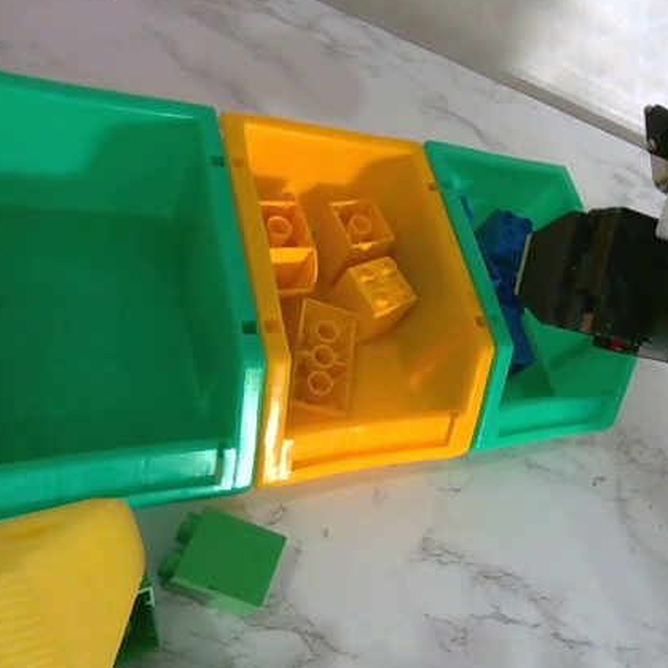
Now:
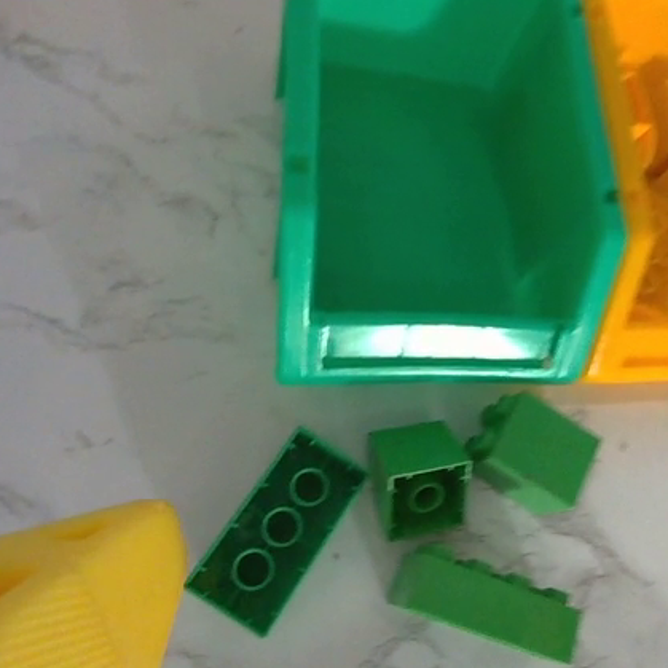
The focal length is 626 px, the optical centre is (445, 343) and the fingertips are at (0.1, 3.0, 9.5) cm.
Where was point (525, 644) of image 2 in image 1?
out of view
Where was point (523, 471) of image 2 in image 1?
[208, 583]
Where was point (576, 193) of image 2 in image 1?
[226, 323]
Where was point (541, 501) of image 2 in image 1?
[237, 606]
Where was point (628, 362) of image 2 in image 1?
[302, 463]
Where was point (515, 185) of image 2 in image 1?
[189, 310]
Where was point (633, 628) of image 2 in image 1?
out of view
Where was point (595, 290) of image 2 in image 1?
[246, 410]
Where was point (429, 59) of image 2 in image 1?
[94, 196]
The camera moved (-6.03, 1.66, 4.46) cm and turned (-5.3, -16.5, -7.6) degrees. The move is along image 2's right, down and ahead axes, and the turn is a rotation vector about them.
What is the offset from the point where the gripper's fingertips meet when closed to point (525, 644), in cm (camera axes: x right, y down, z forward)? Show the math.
Match in image 1: out of view, so can't triangulate
Depth by eye: about 21.4 cm
Right of the camera = (x - centre x) * depth / focal length = (525 - 445) * 21.4 / 626 = 2.7 cm
Down from the camera = (y - centre y) * depth / focal length = (644 - 343) * 21.4 / 626 = 10.3 cm
Offset = (right, down, depth) - fingertips = (2.7, 10.3, 21.4) - (0.1, 3.0, 9.5) = (2.6, 7.3, 11.9) cm
If I closed now, would that point be between the fingertips? no
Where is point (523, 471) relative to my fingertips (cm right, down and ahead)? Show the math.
Match in image 1: (208, 583)
Lens distortion: small
Corrected for the turn = (208, 583) rotated by (5.3, 16.5, 7.6) degrees = (379, 486)
Disparity in x = 379 - 523 = -144 px
Pixels from centre = 379 - 445 = -66 px
Depth = (focal length * move right - pixels from centre * move ahead) / disparity = (626 * (-6.03) - (-66) * 4.46) / (-144) = (-3774.78 - (-294.36)) / (-144) = -3480.42 / (-144) = 24.2 cm
Right of the camera = (x - centre x) * depth / focal length = (523 - 445) * 24.2 / 626 = 3.0 cm
Down from the camera = (y - centre y) * depth / focal length = (471 - 343) * 24.2 / 626 = 4.9 cm
Offset = (right, down, depth) - fingertips = (3.0, 4.9, 24.2) - (0.1, 3.0, 9.5) = (2.9, 1.9, 14.7) cm
If I closed now, would that point be between the fingertips? no
